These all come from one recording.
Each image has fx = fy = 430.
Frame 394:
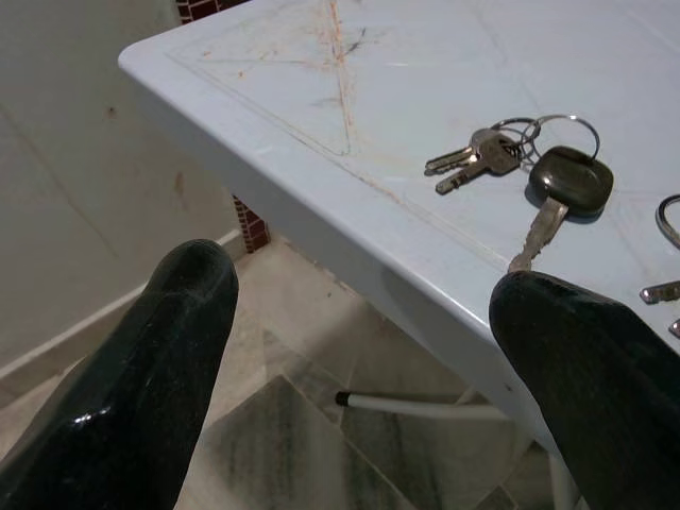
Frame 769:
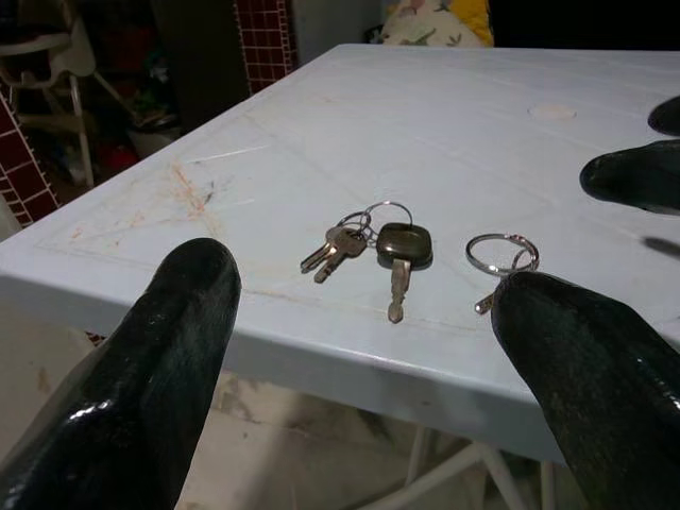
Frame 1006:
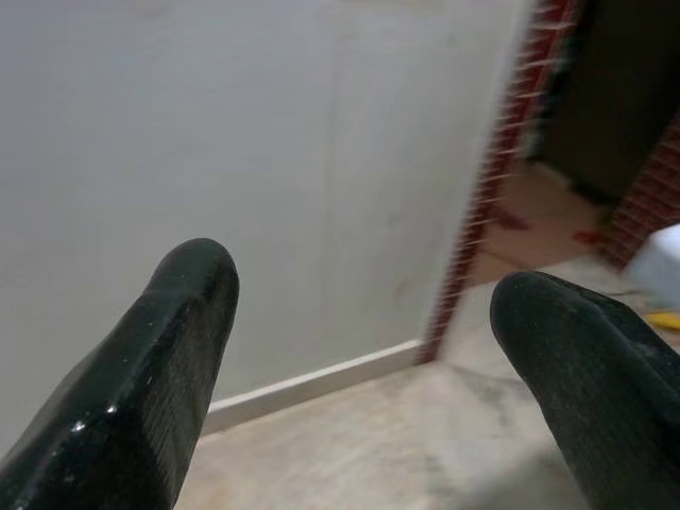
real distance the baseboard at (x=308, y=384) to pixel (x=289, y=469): 0.163 m
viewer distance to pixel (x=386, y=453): 0.877 m
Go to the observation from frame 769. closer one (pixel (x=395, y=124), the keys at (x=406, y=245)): the keys at (x=406, y=245)
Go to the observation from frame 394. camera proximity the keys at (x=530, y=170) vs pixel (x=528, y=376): pixel (x=528, y=376)
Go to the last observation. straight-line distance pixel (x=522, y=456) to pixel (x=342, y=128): 0.792 m
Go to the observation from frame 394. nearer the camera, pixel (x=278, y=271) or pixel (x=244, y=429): pixel (x=244, y=429)
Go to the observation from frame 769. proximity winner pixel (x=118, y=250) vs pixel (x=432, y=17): pixel (x=118, y=250)
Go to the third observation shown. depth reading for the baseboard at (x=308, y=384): 0.899 m
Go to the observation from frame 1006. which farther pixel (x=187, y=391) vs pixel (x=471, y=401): pixel (x=471, y=401)
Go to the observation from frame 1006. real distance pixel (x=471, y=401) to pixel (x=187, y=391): 1.048 m
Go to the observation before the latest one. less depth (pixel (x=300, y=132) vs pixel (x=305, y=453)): pixel (x=300, y=132)
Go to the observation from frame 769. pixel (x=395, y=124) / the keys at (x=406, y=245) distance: 0.248 m
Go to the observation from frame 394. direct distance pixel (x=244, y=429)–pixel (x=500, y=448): 0.486 m
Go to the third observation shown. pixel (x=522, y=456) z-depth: 0.927 m
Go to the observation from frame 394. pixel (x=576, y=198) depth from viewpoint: 0.183 m
